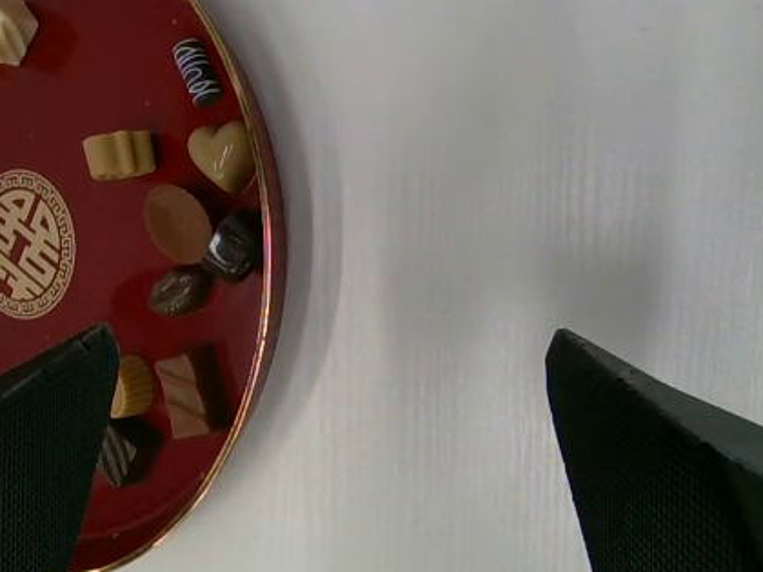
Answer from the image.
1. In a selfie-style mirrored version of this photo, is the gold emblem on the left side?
no
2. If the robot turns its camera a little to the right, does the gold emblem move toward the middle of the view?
no
